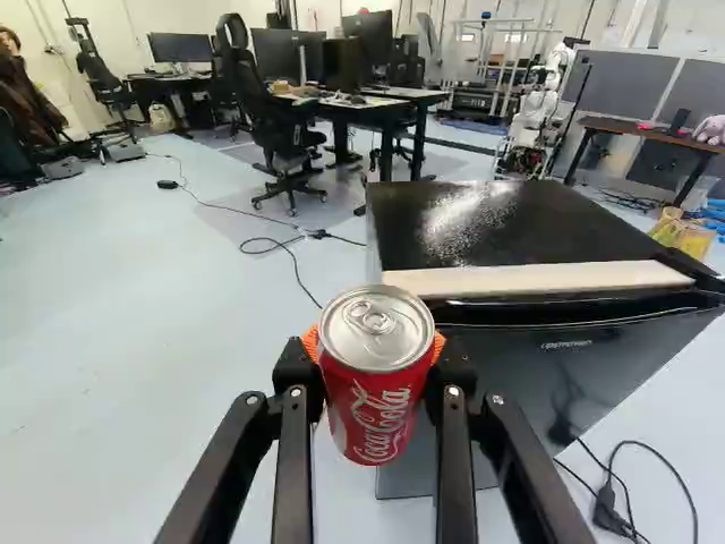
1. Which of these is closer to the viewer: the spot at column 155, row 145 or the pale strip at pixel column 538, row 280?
the pale strip at pixel column 538, row 280
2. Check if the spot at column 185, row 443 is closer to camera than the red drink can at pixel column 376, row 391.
no
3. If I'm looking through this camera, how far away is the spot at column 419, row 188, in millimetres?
approximately 607 millimetres
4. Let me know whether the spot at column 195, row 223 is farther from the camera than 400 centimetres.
no
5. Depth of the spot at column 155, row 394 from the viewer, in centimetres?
approximately 102.1 centimetres
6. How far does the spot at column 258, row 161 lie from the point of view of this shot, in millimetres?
approximately 3251 millimetres
